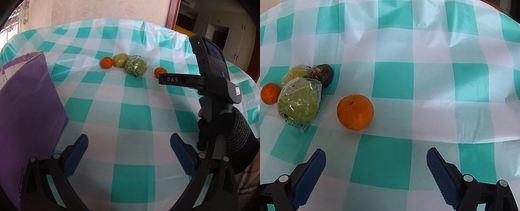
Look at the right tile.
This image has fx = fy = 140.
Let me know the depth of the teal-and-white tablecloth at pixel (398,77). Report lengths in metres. Its depth is about 0.193 metres.
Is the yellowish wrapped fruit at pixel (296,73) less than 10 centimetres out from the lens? no
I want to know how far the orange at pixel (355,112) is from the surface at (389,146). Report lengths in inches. About 2.0 inches apart.
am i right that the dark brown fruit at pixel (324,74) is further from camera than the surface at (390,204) yes
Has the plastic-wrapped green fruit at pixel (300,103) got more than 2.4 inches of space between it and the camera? yes
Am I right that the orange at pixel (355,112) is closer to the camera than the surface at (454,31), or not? yes
